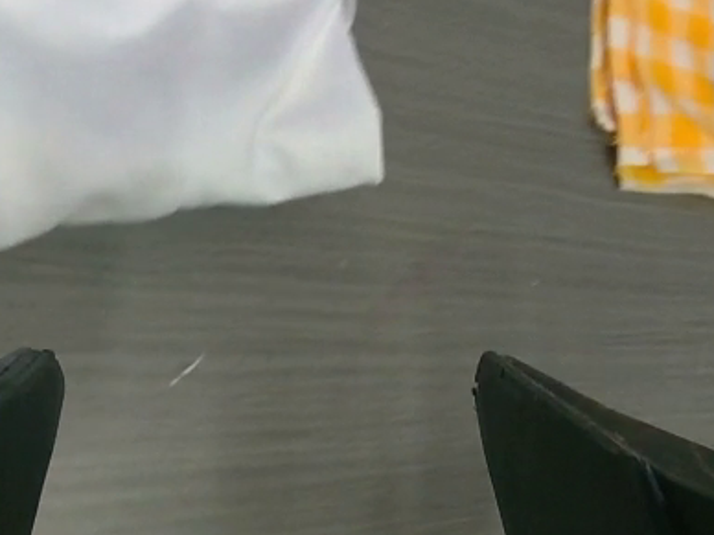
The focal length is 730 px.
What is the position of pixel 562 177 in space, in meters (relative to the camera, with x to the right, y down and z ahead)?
(0.144, -0.064, 0.528)

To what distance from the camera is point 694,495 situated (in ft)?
0.25

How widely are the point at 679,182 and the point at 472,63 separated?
0.20 metres

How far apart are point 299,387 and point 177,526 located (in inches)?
3.84

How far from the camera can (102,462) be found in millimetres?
337

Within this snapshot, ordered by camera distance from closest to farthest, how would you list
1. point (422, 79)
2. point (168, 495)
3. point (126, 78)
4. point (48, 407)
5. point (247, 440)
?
1. point (48, 407)
2. point (126, 78)
3. point (168, 495)
4. point (247, 440)
5. point (422, 79)

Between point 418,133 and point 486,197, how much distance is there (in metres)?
0.07

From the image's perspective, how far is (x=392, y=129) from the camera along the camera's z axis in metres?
0.45

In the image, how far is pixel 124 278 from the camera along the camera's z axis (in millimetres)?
351

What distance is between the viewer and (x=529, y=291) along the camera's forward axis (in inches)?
19.72

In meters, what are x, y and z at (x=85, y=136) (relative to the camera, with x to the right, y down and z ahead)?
(-0.111, -0.053, 0.286)

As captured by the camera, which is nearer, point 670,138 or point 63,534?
point 63,534

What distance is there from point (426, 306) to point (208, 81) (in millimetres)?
202

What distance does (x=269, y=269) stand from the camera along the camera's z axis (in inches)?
15.57

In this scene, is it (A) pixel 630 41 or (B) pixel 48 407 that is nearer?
(B) pixel 48 407

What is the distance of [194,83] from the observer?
1.037ft

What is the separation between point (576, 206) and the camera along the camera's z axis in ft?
1.75

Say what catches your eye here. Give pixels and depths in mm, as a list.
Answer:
- white shirt [135, 19]: 300 mm
- table [264, 368]: 388 mm
